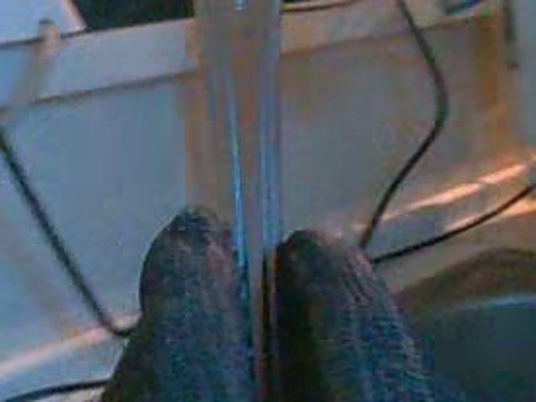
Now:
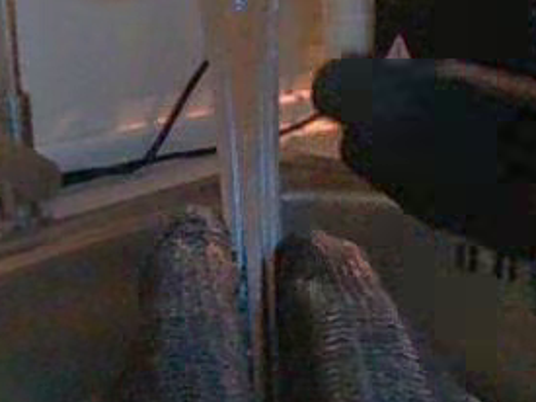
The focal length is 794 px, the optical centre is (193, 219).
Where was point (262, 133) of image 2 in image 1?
moved
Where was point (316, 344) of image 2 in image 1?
on the gripper
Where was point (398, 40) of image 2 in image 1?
out of view
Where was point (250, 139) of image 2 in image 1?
moved
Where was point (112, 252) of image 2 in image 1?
hidden
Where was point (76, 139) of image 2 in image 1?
hidden
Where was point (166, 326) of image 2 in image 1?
on the gripper
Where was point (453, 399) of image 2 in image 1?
on the gripper
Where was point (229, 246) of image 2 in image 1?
on the gripper
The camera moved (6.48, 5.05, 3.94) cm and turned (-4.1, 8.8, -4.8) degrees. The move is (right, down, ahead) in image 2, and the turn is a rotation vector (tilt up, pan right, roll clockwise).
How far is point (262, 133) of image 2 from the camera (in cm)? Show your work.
Match in image 1: it moved, so can't triangulate
Depth ~ 10.1 cm
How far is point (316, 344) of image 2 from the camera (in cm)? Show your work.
Match in image 1: it moves with the camera, so can't triangulate
Depth ~ 7.5 cm
